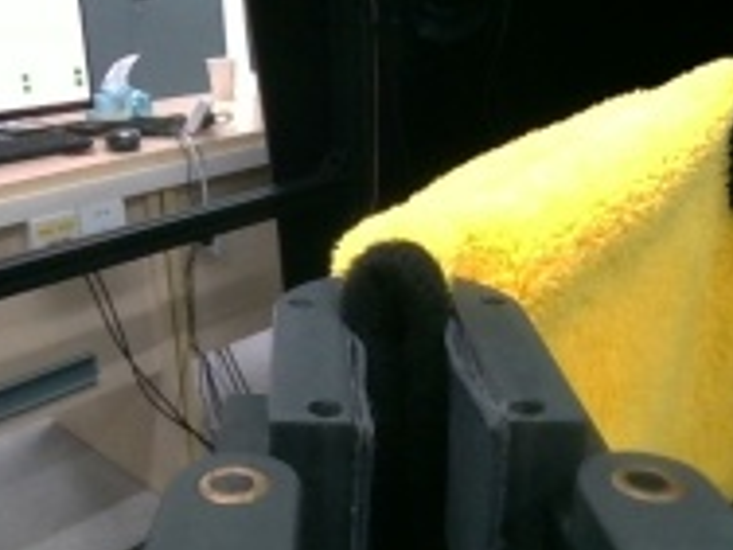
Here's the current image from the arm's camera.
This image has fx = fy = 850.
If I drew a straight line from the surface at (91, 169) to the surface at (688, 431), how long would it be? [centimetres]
131.5 centimetres or so.
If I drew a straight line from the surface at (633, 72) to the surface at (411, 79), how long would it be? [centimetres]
34.6 centimetres or so.
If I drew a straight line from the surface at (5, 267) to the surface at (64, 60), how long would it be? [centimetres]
77.0 centimetres or so.
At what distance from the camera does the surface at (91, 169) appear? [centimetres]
Roughly 137.2 centimetres.
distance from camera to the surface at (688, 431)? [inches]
7.2 inches or so.
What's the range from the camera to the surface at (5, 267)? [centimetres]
It's roughly 95.5 centimetres from the lens.
